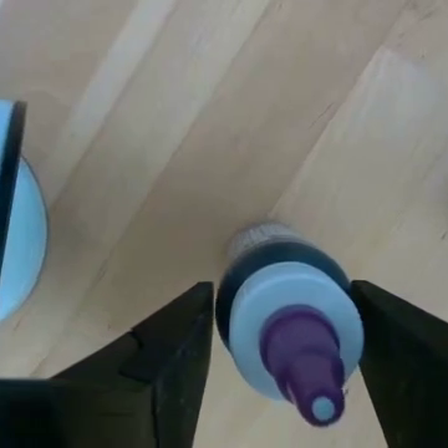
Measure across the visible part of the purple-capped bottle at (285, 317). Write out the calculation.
Physical size ≈ 3.5 cm
Endpoints: (222, 278), (357, 361)
Size in pixels = √((357 - 222)² + (361 - 278)²) = 158 px
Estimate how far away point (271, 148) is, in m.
0.170
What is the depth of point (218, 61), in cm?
16.8
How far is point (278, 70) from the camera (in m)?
0.168
